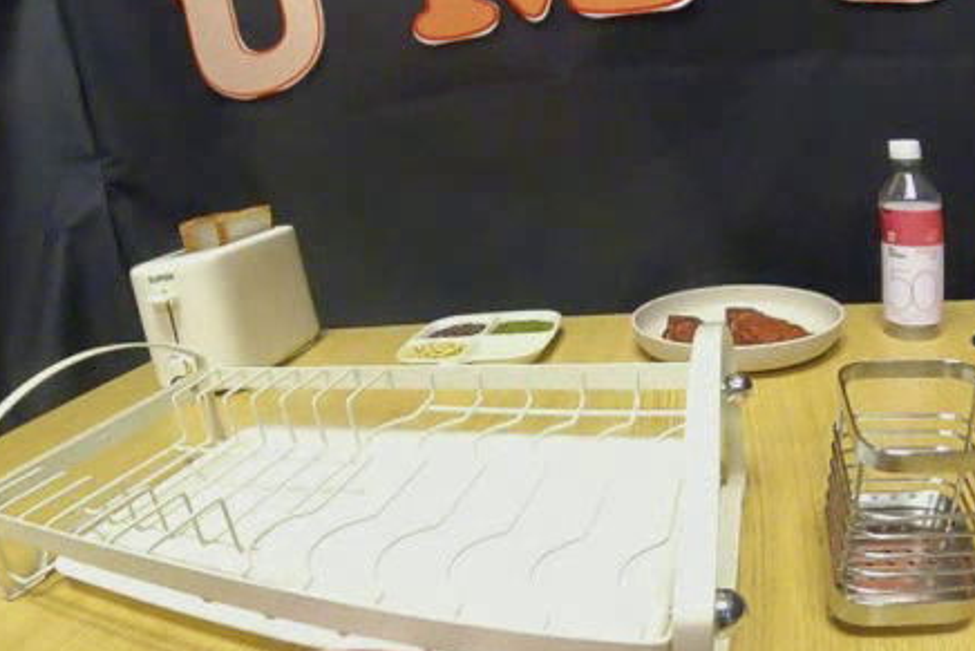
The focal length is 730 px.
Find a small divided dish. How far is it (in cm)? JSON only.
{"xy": [481, 336], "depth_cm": 72.6}
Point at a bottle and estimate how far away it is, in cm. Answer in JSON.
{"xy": [911, 242], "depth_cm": 49.0}
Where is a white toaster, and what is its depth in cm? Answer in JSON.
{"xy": [226, 294], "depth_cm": 71.4}
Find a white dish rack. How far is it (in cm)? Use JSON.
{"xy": [365, 511], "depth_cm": 42.5}
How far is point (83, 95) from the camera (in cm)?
108.6
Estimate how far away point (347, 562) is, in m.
0.381
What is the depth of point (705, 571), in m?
0.163
